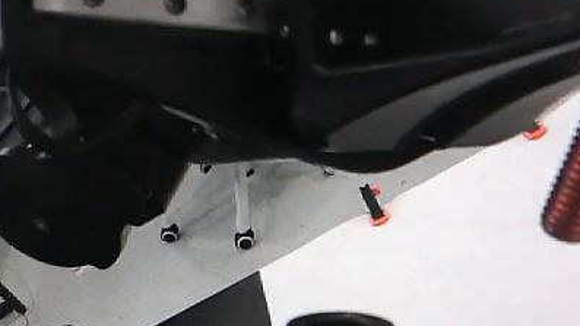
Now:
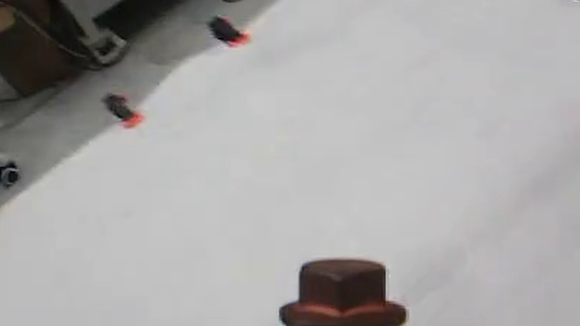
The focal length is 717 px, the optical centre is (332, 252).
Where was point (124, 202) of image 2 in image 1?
[529, 209]
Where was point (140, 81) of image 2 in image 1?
hidden
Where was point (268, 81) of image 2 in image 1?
out of view
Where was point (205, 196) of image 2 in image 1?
out of view
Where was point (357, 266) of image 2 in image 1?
moved
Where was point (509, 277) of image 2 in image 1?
out of view
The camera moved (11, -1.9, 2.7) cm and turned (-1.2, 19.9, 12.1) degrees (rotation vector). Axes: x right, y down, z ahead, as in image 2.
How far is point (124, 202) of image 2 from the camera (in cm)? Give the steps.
In image 1: (529, 209)
Lens distortion: small
Corrected for the turn = (529, 209) rotated by (1.2, -19.9, -12.1) degrees = (263, 182)
Parallax in x = 263 - 124 = 139 px
Pixels from centre = 263 - 332 = -69 px
Depth = (focal length * move right - pixels from centre * move ahead) / parallax = (717 * 11 - (-69) * 2.7) / 139 = (7887 - (-186.3)) / 139 = 8073.3 / 139 = 58.1 cm
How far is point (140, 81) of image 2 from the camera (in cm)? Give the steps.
In image 1: hidden, so can't triangulate
Estimated depth ≈ 206.0 cm
